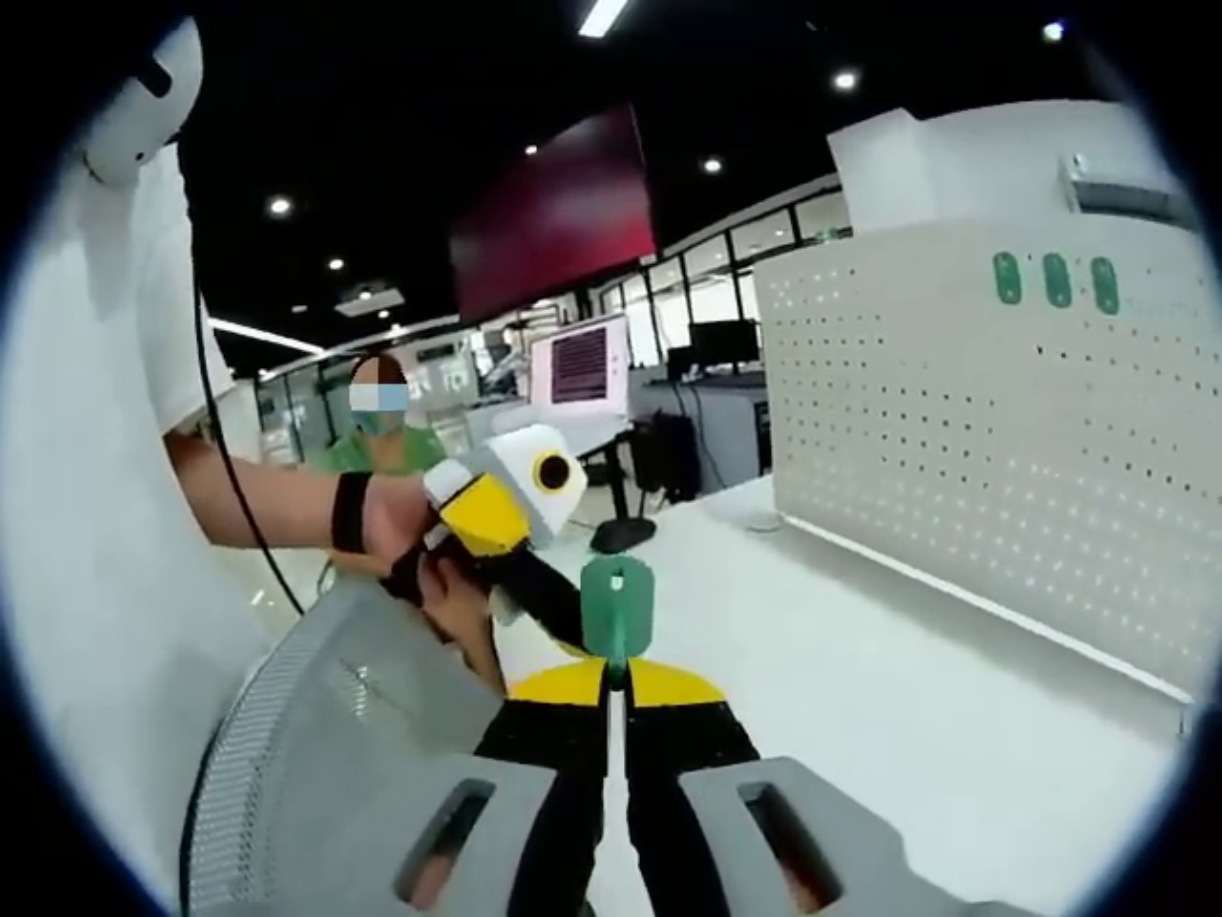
[request] What's the z-distance of the monitor at (579, 363) from the camera? In centimeters, please. Answer in JSON.
[reply] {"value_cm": 89.4}
[request] Could you tell me the width of the monitor at (579, 363)? In centimeters, please. Answer in JSON.
[reply] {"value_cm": 21.0}
